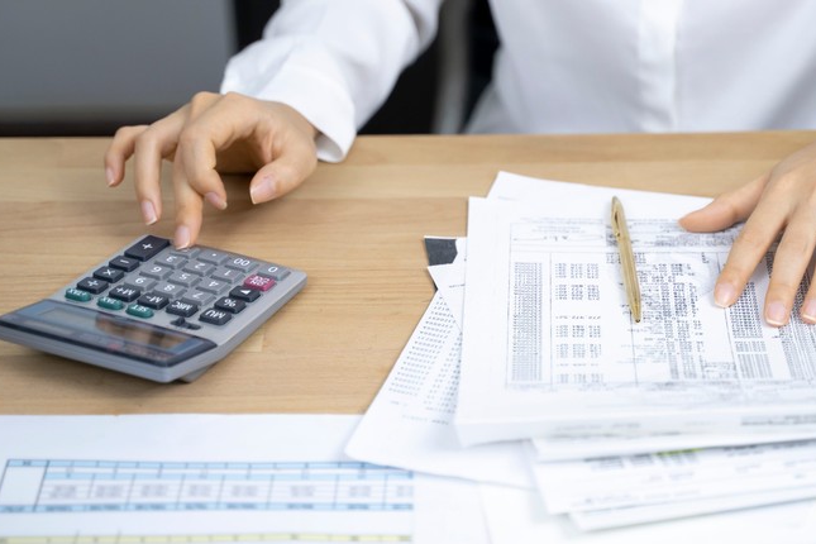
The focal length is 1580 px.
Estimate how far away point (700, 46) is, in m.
1.029
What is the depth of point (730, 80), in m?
1.052
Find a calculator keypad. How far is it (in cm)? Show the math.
Location: (179, 284)
Edge pixels: (65, 291), (287, 273)
Size in pixels = √((287 − 65)² + (291 − 273)²) = 223 px
Actual size ≈ 10.7 cm
Distance from the camera = focal length × actual size ÷ size in pixels = 1580 × 10.7 ÷ 223 = 75.8 cm
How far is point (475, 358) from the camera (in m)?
0.705
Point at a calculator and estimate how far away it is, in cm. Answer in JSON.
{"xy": [154, 309], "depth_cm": 73.4}
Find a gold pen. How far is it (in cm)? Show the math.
Location: (626, 258)
Edge pixels: (615, 196), (638, 321)
Size in pixels = √((638 − 615)² + (321 − 196)²) = 127 px
Actual size ≈ 6.2 cm
Distance from the camera = focal length × actual size ÷ size in pixels = 1580 × 6.2 ÷ 127 = 77.1 cm
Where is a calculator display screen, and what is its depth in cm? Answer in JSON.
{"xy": [108, 333], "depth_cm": 71.4}
